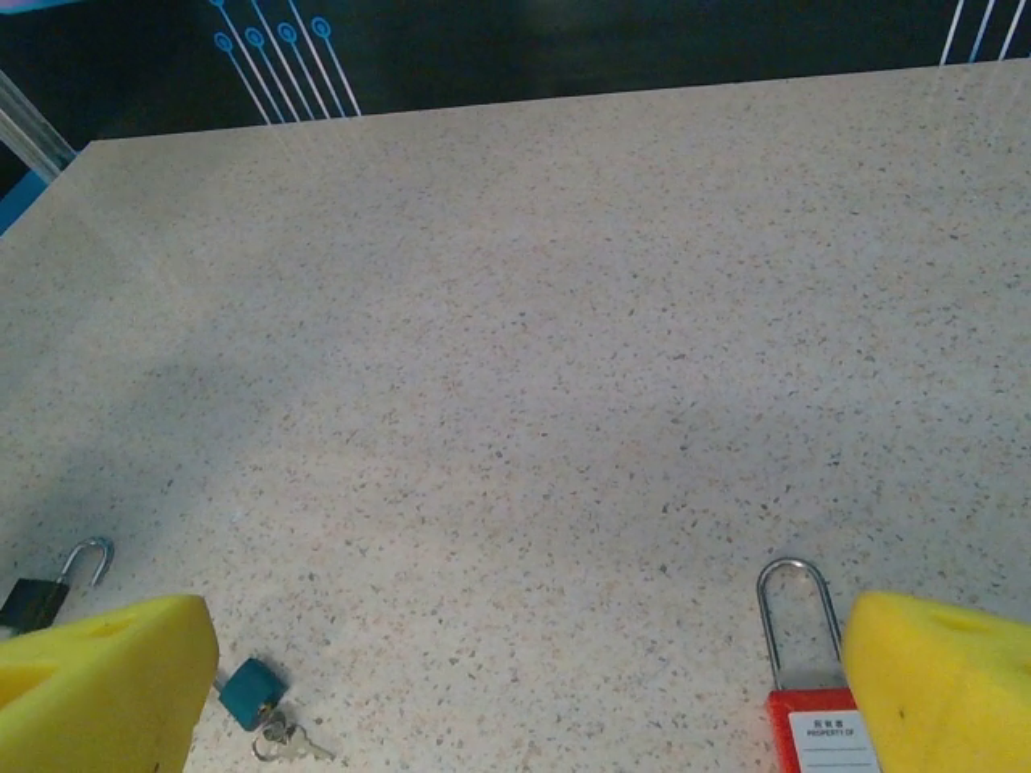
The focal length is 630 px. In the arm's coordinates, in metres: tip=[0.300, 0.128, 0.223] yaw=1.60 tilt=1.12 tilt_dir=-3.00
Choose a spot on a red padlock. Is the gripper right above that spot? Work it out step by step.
Red padlock: pixel (798, 704)
Going straight down, the gripper lands: below the picture
Error right in the picture ≈ 0.065 m
Error up in the picture ≈ 0.022 m
Picture right, in the arm's axes = (cos(yaw), sin(yaw)) = (cos(1.60), sin(1.60)) = (-0.029, 1.000)
Picture up, in the arm's axes = (-sin(yaw), cos(yaw)) = (-1.000, -0.029)
Move = error right × picture right + error up × picture up = 0.065 × (-0.029, 1.000) + 0.022 × (-1.000, -0.029) = (-0.024, 0.064) m
Goal = tip + move = (0.300, 0.128) + (-0.024, 0.064) = (0.276, 0.192) m
Length of the move = √((-0.024)² + 0.064²) = 0.068 m
Lined up (within 0.02 m)? 0.068 ≥ 0.02, so no
